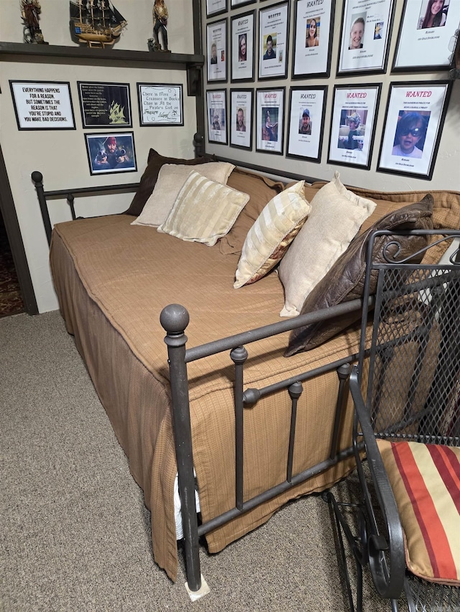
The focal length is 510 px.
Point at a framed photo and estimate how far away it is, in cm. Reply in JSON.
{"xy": [413, 128], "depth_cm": 165.1}
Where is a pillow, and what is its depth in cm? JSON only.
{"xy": [355, 272], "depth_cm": 129.7}
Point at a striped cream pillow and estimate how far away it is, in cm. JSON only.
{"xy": [272, 234], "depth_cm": 171.4}
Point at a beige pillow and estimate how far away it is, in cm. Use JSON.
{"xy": [321, 241], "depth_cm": 159.4}
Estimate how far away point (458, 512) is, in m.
1.099
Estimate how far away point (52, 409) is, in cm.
203.6
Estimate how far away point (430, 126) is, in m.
1.603
